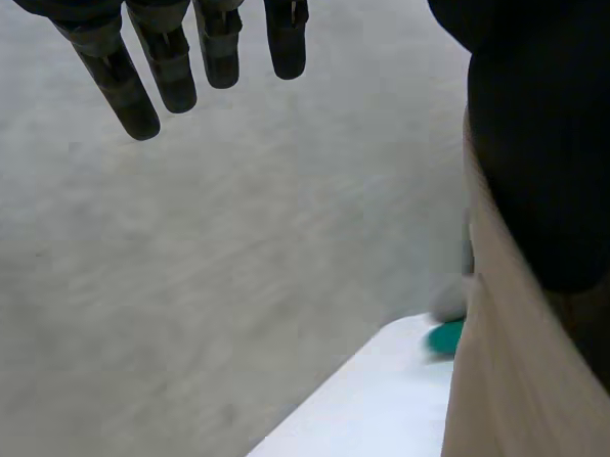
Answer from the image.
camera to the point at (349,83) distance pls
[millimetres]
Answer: Around 1066 mm.
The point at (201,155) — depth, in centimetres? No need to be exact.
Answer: 76 cm from the camera.
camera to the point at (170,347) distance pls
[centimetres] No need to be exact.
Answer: That's 63 cm.
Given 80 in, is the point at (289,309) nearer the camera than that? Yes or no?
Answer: yes
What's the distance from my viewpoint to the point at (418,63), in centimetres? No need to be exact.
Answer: Roughly 132 cm.
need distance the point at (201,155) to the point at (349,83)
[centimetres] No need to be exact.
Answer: Close to 50 cm.
